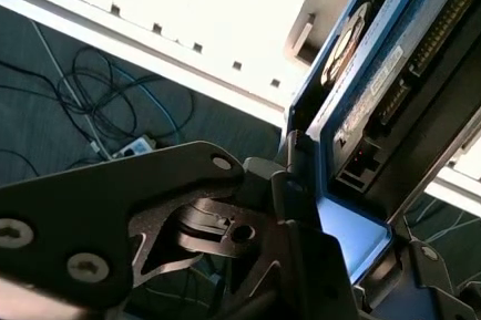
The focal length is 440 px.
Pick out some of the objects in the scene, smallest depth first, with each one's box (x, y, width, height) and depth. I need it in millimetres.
- black cable: [58, 47, 137, 93], 1329 mm
- white power adapter: [113, 135, 43, 23], 1367 mm

